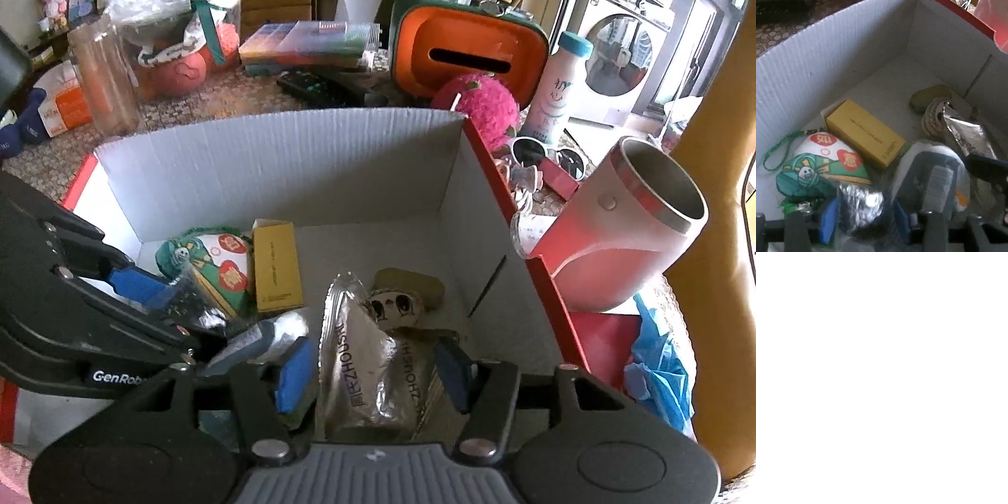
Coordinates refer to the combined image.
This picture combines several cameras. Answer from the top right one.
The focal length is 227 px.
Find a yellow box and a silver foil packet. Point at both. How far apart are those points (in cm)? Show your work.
Yellow box: pixel (864, 132), depth: about 19.9 cm
Silver foil packet: pixel (967, 136), depth: about 17.3 cm
Offset in the image plane: about 8.4 cm
Depth offset = 19.9 - 17.3 = 2.6 cm
Distance = sqrt(offset in the image plane^2 + depth offset^2) = sqrt(8.4^2 + 2.6^2) = 8.8 cm
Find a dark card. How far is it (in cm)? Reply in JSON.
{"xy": [933, 178], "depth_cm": 14.6}
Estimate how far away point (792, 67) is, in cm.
15.8
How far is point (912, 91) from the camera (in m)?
0.259
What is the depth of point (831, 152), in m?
0.181
